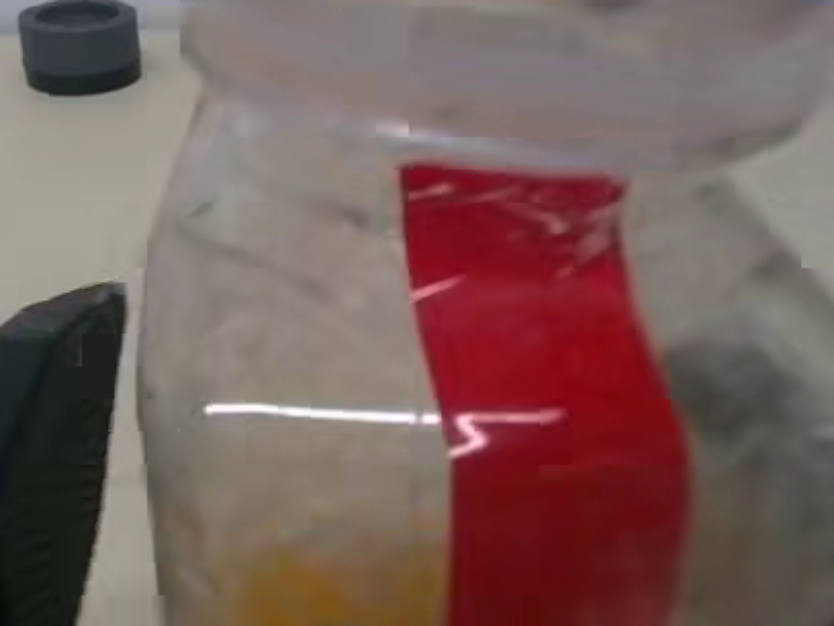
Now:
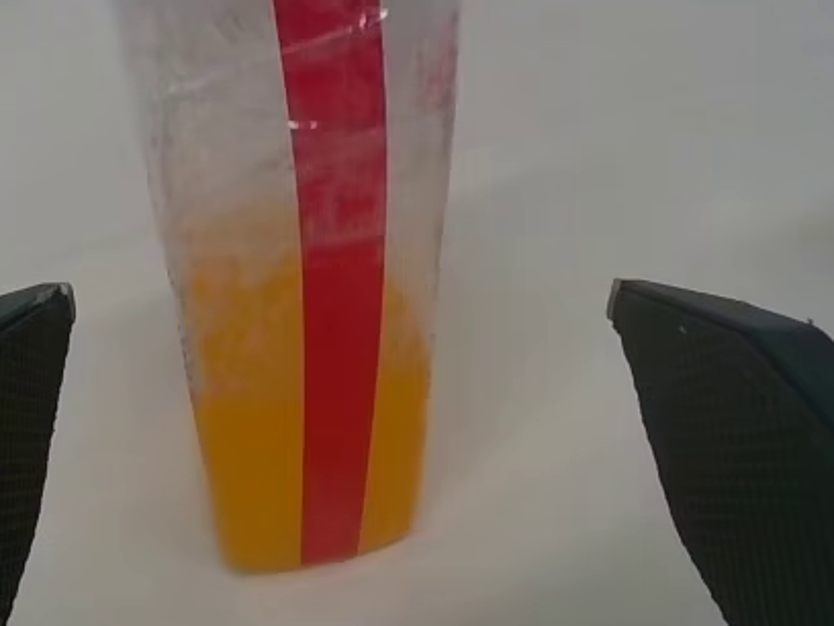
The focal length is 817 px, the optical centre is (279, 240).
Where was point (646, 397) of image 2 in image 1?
on the gripper
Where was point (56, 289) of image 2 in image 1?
on the gripper
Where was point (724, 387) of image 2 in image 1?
on the gripper
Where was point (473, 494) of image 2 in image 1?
out of view
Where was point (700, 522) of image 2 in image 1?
on the gripper
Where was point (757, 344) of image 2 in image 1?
on the gripper
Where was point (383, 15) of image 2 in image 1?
moved
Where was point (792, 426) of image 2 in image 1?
on the gripper
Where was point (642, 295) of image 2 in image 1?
on the gripper
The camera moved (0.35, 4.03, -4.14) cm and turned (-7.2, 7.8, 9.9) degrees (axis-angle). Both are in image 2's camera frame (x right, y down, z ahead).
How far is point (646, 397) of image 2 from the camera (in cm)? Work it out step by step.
Same point in image 1: it moves with the camera, so can't triangulate
Estimated depth ≈ 9.6 cm
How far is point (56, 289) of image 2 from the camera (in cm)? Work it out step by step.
Same point in image 1: it moves with the camera, so can't triangulate
Estimated depth ≈ 9.7 cm
